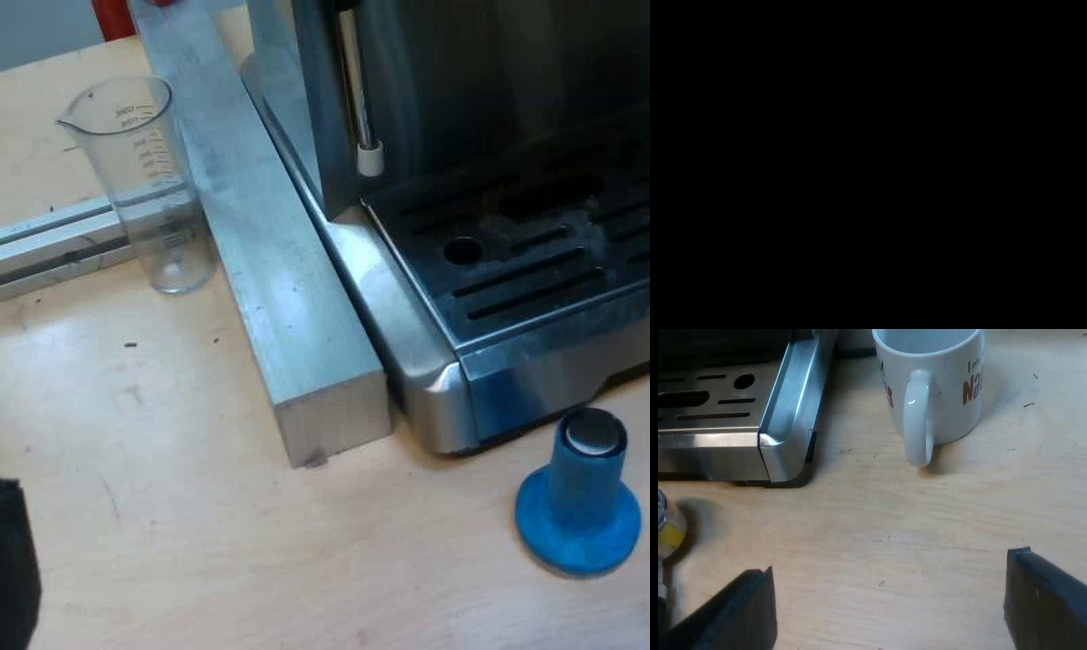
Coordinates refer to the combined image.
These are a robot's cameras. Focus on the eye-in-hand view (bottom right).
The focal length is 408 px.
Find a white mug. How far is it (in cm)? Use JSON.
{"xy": [932, 382], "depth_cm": 28.9}
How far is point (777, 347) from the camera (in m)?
0.375
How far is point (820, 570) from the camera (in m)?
0.308
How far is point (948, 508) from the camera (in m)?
0.319
